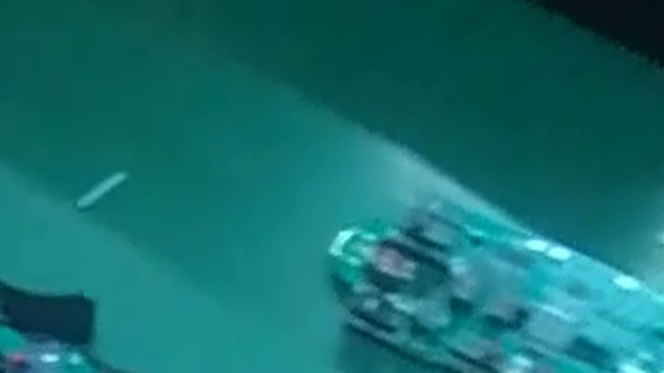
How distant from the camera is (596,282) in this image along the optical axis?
0.280m

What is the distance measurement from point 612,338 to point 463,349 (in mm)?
37

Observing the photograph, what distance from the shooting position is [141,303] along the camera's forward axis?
28.5 centimetres

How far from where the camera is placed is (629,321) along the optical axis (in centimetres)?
27.4

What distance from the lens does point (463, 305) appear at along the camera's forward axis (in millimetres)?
267

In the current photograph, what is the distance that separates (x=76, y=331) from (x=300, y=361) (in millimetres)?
72

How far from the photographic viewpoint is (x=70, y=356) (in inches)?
9.82

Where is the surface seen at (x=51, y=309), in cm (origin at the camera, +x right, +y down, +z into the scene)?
(-6.4, 2.8, 25.8)

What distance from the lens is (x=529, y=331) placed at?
0.266 meters

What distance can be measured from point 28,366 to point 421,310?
8.7 centimetres

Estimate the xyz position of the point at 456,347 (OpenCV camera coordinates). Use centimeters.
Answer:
(2.8, 3.6, 25.9)

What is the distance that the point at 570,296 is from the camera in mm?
274

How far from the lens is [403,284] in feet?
0.871

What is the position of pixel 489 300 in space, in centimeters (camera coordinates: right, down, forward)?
(3.6, 2.6, 26.8)

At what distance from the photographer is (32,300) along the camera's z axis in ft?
0.849
